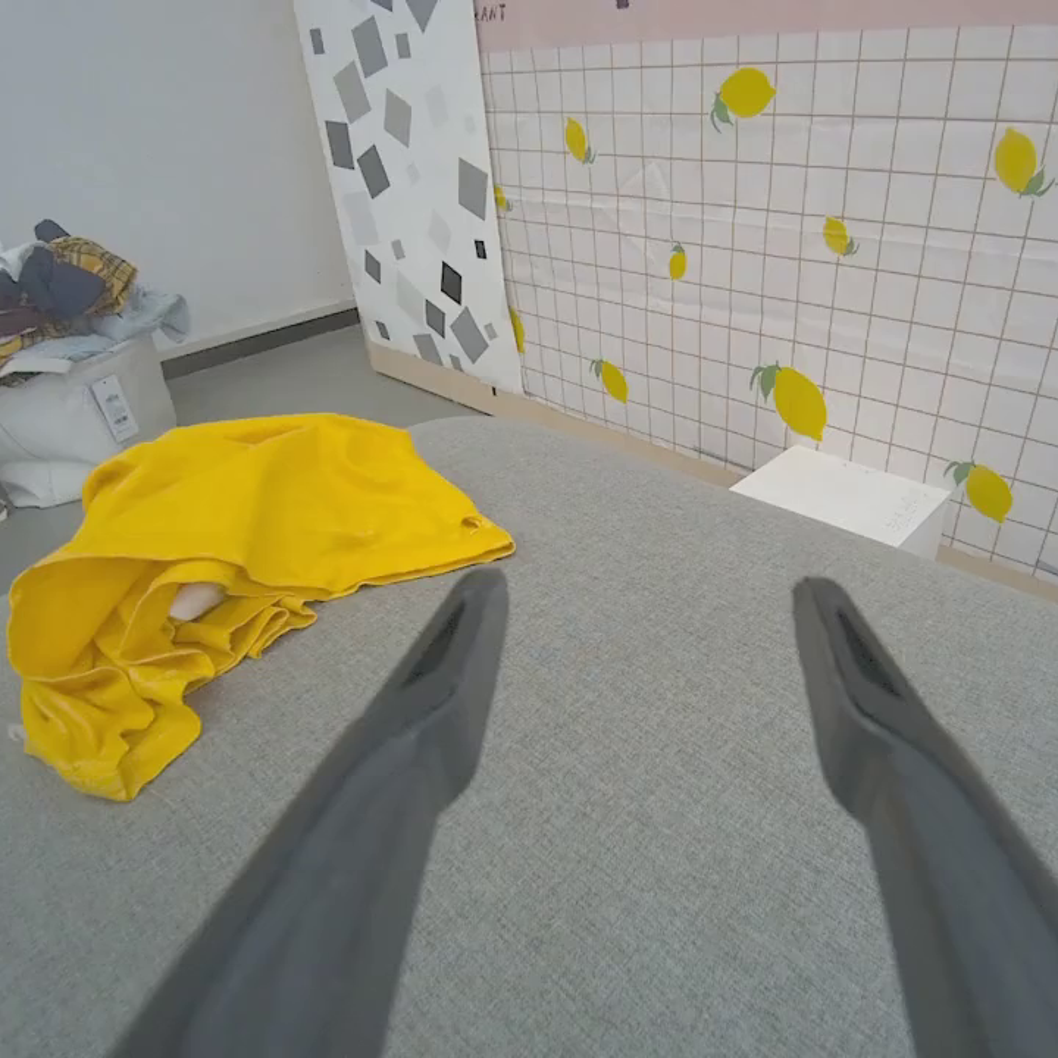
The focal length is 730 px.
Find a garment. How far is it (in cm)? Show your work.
Pixel: (293, 509)
Opposite edges: (22, 693), (410, 440)
Size in the image = √((410 − 22)² + (693 − 440)²) = 463 px
Physical size ≈ 22.7 cm
Depth = focal length × physical size ÷ size in the image = 730 × 22.7 ÷ 463 = 35.8 cm
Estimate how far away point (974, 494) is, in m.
0.856
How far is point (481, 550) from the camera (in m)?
0.395
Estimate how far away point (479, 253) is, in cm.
126.0
